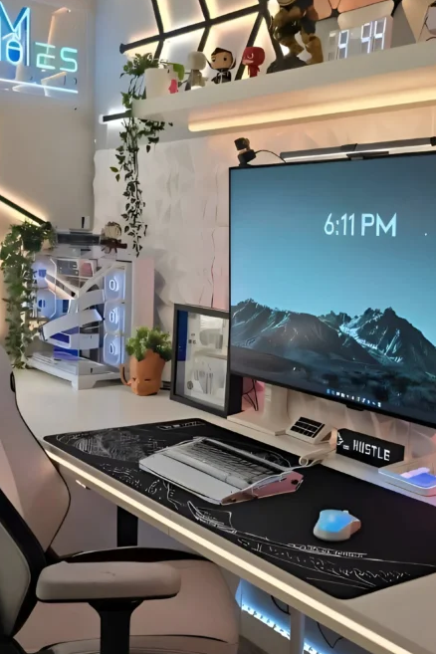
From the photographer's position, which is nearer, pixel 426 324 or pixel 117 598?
pixel 117 598

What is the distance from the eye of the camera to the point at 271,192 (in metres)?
2.09

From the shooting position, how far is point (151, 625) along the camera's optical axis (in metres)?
1.51

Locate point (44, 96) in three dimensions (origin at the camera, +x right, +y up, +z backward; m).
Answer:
(-0.68, 0.91, -3.13)

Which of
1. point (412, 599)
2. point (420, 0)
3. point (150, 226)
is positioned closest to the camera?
point (412, 599)

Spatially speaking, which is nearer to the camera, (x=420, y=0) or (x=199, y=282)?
(x=420, y=0)

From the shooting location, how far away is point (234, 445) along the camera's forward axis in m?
1.99

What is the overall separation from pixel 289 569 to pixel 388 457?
1.98 ft

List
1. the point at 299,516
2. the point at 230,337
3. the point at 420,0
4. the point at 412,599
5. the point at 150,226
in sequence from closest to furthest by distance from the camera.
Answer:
the point at 412,599 < the point at 299,516 < the point at 420,0 < the point at 230,337 < the point at 150,226

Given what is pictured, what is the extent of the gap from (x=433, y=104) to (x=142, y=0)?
4.95 feet

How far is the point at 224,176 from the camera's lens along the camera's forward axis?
2500 millimetres

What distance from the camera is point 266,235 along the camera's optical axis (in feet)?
6.93

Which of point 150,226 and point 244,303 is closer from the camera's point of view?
point 244,303

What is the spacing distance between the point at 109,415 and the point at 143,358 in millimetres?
310

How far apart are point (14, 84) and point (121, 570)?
224 centimetres

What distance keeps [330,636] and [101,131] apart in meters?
2.12

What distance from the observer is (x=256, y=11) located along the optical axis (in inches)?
95.2

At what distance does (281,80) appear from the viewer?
188 centimetres

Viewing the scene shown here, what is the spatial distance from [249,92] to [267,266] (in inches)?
17.7

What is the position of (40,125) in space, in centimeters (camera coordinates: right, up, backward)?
(-70, 79, -314)

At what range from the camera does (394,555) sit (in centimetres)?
134

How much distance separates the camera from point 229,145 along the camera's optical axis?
2479 millimetres

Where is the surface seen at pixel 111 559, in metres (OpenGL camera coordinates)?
(-0.23, -0.51, -1.69)
